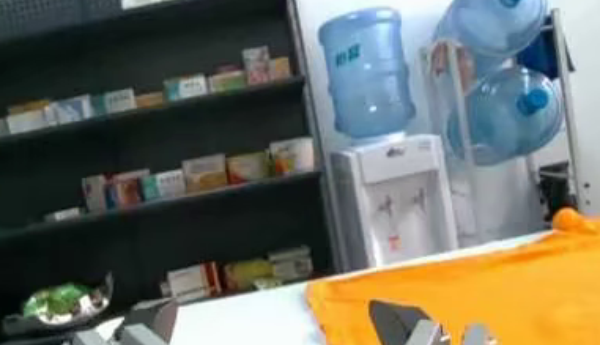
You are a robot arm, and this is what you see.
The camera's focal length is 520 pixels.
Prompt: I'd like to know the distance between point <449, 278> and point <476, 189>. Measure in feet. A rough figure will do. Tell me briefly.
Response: Best guess: 5 feet.

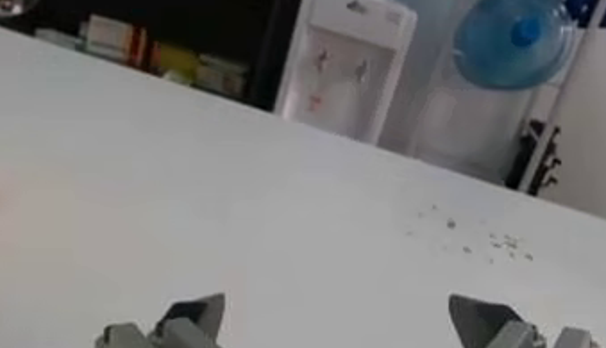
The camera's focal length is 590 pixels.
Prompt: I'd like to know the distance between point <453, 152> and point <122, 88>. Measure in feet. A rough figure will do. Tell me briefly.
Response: Best guess: 5 feet.

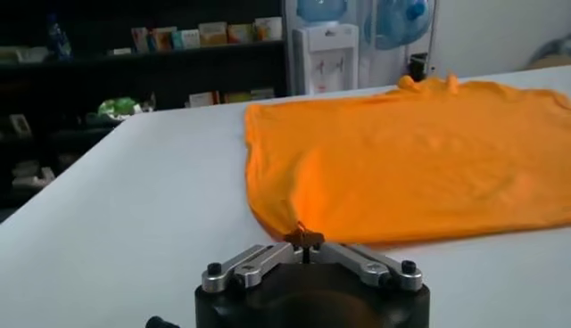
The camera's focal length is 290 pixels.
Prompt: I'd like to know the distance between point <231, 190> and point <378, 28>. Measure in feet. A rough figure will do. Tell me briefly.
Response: Best guess: 5 feet.

